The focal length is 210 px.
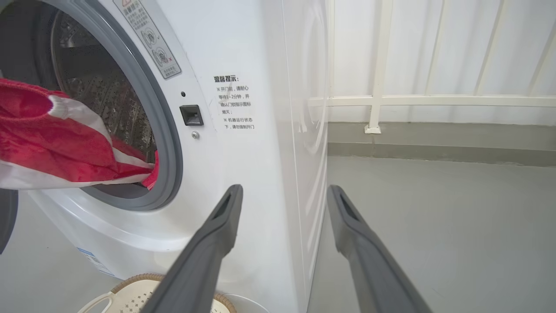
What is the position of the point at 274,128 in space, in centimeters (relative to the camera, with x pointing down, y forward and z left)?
(-2.3, 18.0, 0.1)

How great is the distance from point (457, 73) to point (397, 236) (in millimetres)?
759

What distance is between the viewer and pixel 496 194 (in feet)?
2.163

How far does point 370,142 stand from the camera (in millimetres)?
936

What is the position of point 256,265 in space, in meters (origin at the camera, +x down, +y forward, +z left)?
(0.154, 0.293, 0.026)

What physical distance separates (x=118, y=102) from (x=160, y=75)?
1.437 ft

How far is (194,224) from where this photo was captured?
1.046 ft

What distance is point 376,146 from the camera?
0.935 m

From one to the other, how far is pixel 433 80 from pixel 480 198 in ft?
1.690

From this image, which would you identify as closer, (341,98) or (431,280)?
(431,280)

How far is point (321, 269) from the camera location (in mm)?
519

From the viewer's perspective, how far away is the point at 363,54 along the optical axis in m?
0.891

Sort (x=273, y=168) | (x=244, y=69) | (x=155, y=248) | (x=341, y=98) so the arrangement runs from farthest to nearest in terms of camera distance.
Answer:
1. (x=341, y=98)
2. (x=155, y=248)
3. (x=273, y=168)
4. (x=244, y=69)

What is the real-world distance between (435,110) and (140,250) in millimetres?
1259

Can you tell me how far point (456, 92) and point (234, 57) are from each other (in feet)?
3.647

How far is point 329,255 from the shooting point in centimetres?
55.0

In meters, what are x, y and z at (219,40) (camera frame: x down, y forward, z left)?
(-0.085, 0.155, 0.041)

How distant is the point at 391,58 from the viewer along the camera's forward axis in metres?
0.890

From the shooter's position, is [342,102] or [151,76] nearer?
[151,76]

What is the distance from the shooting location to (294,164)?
23.7 centimetres

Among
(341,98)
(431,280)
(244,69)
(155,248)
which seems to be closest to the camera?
(244,69)

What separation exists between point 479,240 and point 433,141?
50.3cm

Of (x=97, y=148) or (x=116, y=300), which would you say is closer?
(x=97, y=148)
